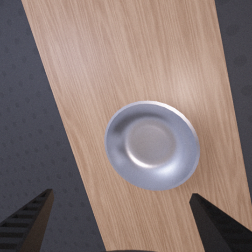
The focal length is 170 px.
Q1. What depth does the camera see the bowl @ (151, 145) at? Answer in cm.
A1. 21.0 centimeters

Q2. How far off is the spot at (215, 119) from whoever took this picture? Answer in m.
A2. 0.183 meters

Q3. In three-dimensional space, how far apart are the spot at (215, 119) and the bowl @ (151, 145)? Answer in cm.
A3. 7.4 centimeters

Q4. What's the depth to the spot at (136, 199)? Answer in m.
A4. 0.245 meters

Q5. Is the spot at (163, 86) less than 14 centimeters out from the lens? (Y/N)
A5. N

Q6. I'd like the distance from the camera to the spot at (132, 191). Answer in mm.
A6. 243 millimeters

